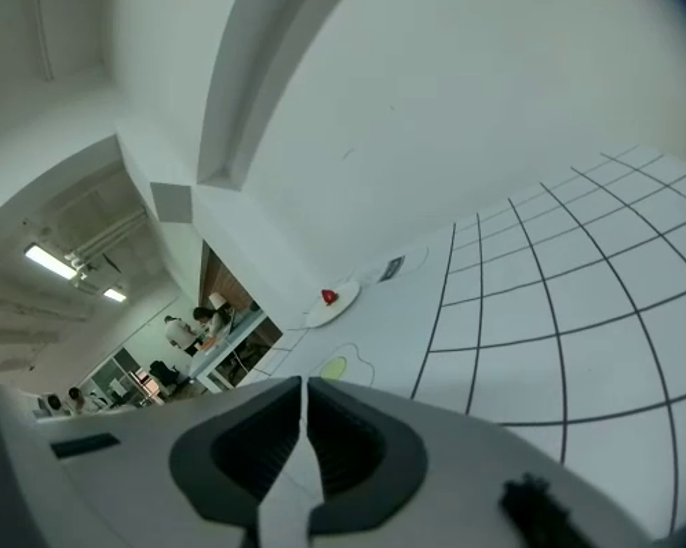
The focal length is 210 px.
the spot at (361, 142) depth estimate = 50.3 centimeters
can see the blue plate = false
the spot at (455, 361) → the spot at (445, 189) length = 43.8 centimeters
